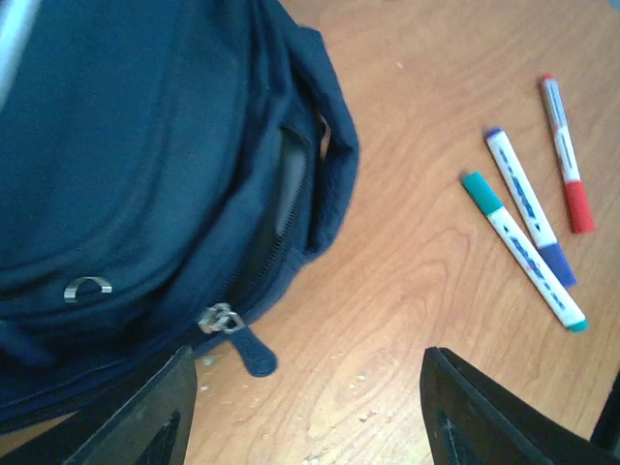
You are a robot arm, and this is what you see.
To come in line with the gripper, the red marker located at (582, 220) has to travel across the image to the left.
In order to be centred horizontally, the blue marker located at (498, 142) would have to be shifted to the left.
For the blue marker located at (498, 142) versus the red marker located at (582, 220) in the camera frame, the vertical direction is up.
